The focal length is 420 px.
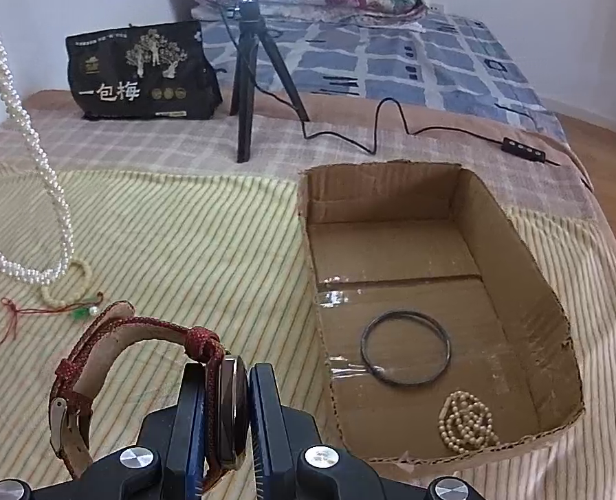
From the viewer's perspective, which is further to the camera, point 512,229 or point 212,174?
point 212,174

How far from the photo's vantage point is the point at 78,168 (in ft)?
1.591

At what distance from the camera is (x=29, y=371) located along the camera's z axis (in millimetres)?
274

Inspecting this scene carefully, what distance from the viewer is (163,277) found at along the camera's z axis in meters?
0.353

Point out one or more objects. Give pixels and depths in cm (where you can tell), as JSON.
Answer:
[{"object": "loose bracelet", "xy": [72, 288]}, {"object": "bed", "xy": [168, 251], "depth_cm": 37.9}, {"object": "bangle", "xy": [407, 348]}, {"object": "cardboard box", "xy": [502, 262], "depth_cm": 33.1}, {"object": "striped cloth", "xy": [203, 237], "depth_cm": 39.6}]

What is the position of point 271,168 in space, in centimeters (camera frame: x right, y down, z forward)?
(-4.1, -9.4, 48.2)

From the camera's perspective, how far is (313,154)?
511mm

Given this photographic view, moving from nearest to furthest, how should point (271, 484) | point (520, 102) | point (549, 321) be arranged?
point (271, 484)
point (549, 321)
point (520, 102)

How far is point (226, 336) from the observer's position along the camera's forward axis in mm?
312

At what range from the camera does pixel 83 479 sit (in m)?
0.060

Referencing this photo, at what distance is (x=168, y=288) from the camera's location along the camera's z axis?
34.4 centimetres

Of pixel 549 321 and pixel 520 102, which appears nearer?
pixel 549 321

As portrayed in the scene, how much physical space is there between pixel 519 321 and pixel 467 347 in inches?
1.93

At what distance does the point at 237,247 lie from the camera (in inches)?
15.20

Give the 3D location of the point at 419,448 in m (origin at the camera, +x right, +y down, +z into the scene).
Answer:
(0.077, 0.127, 0.249)

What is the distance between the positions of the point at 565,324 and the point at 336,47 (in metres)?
0.846

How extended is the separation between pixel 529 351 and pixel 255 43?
1.425 ft

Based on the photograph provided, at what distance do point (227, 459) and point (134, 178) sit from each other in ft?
1.419
